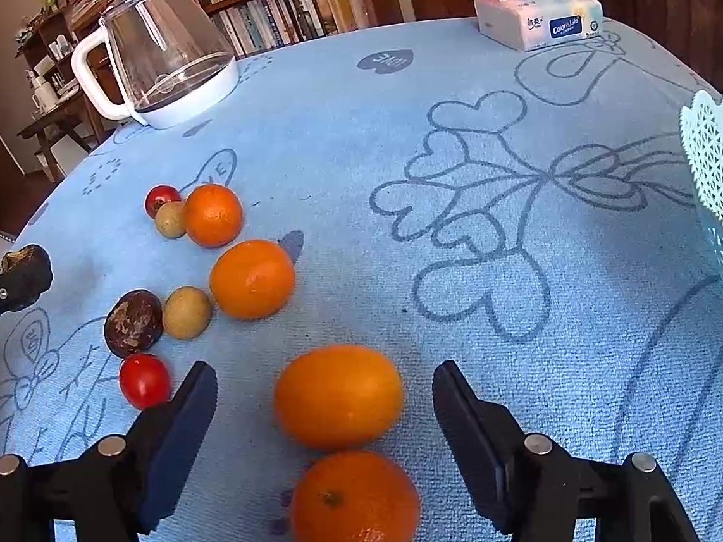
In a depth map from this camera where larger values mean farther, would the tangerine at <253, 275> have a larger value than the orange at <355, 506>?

Yes.

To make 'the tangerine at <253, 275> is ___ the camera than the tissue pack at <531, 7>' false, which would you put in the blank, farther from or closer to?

Farther from.

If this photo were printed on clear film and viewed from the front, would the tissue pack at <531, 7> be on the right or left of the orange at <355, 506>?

Right.

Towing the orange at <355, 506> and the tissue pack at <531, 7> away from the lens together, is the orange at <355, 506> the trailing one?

Yes.

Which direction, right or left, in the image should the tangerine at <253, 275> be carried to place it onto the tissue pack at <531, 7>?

Right.

